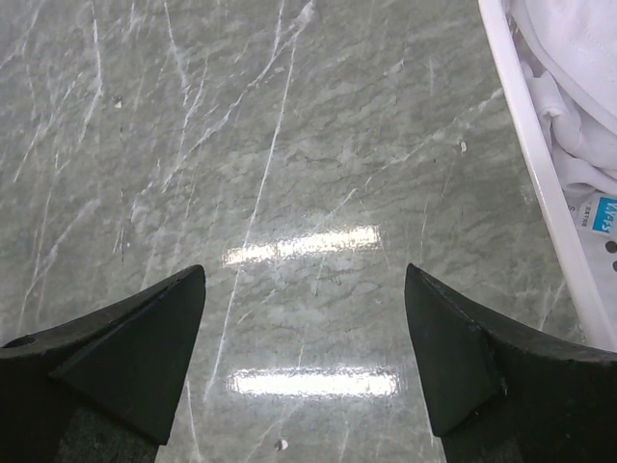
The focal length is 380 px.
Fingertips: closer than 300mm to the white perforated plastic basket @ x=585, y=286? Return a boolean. True
